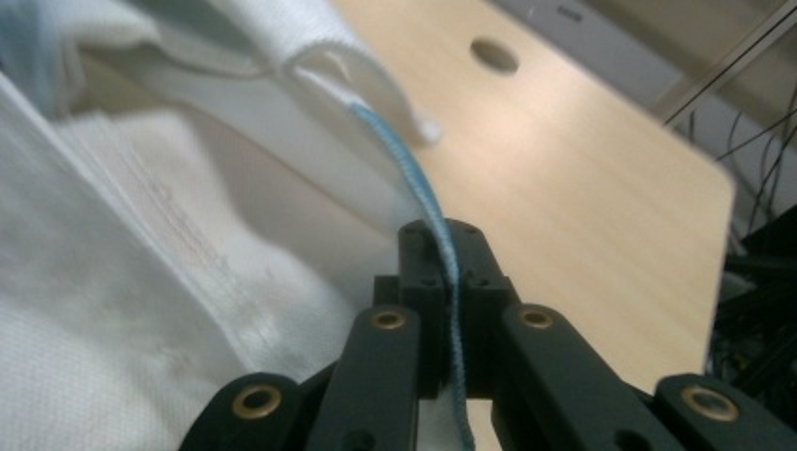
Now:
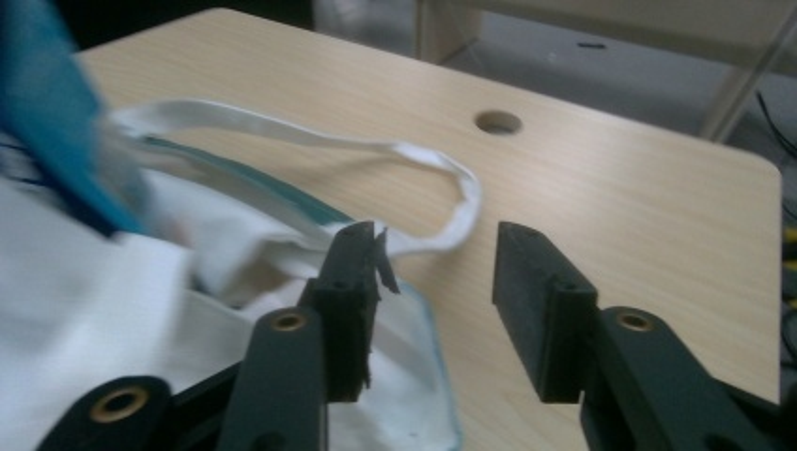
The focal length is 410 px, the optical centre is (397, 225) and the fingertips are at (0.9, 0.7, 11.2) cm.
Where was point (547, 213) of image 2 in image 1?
[522, 166]
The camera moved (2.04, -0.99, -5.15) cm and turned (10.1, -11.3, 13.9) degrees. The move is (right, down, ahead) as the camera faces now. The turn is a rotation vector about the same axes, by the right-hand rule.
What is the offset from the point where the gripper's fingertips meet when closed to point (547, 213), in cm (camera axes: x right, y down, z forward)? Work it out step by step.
In image 1: (522, 166)
Lens distortion: small
With the camera's turn undone = (522, 166) rotated by (-10.1, 11.3, -13.9) degrees = (603, 196)
Disparity in x = 603 - 547 = 56 px
Pixels from centre = 603 - 397 = 206 px
Depth = (focal length × move right - pixels from centre × move ahead) / disparity = (410 × 2.04 - 206 × (-5.15)) / 56 = (836.4 - (-1060.9)) / 56 = 1897.3 / 56 = 33.9 cm
Right of the camera = (x - centre x) × depth / focal length = (547 - 397) × 33.9 / 410 = 12.4 cm
Down from the camera = (y - centre y) × depth / focal length = (213 - 225) × 33.9 / 410 = -1.0 cm
Offset = (right, down, depth) - fingertips = (12.4, -1.0, 33.9) - (0.9, 0.7, 11.2) = (11.5, -1.7, 22.7) cm
Would the fingertips close on that exact spot? no
